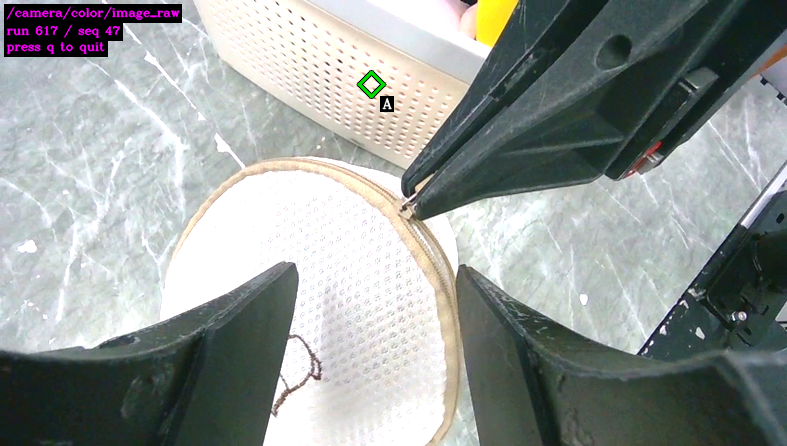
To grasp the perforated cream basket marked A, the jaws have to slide left.
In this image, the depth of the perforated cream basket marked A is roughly 29.7 centimetres.
